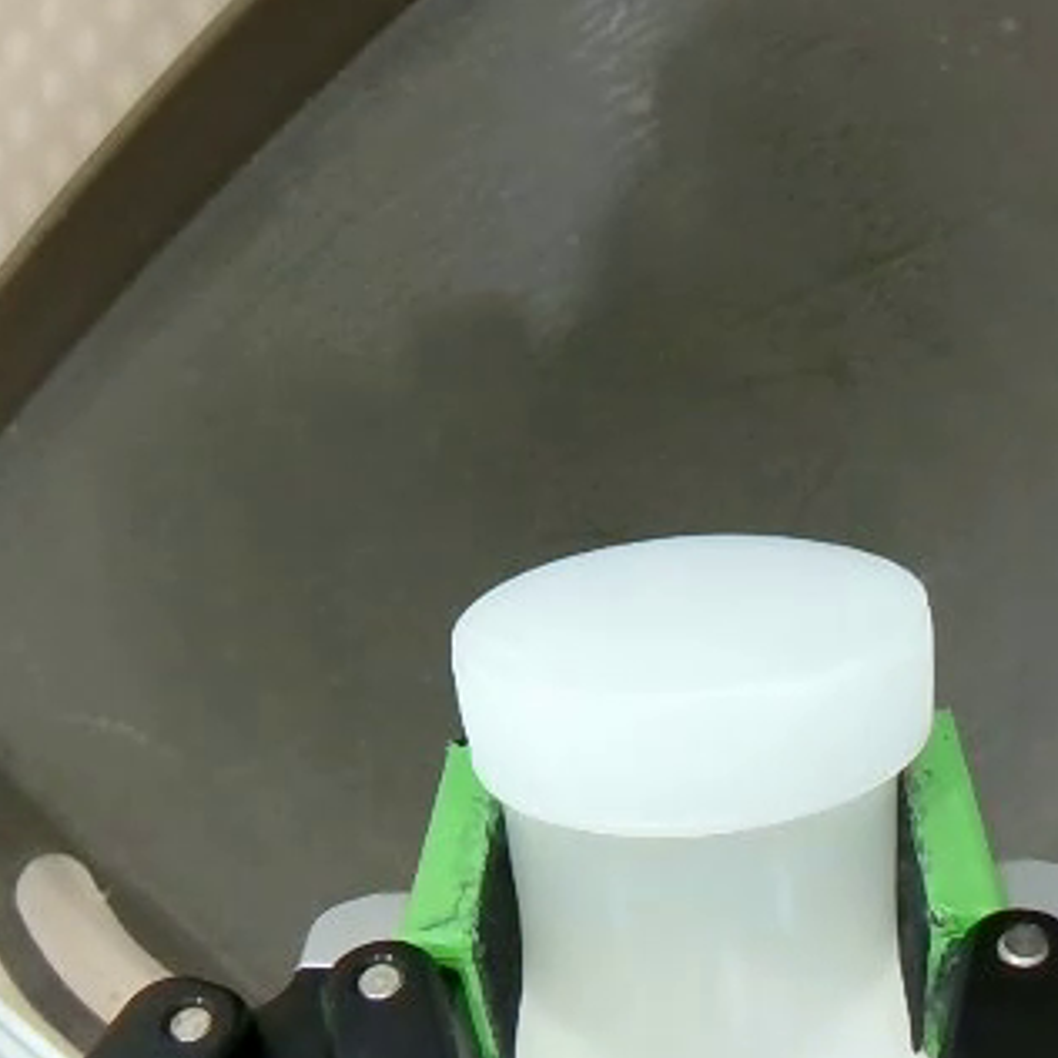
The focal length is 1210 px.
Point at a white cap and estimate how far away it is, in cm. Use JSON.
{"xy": [674, 684], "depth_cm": 11.0}
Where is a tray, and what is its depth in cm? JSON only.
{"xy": [795, 122], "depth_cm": 21.7}
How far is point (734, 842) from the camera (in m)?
0.11
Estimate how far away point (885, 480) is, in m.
0.24
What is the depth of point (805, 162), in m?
0.22
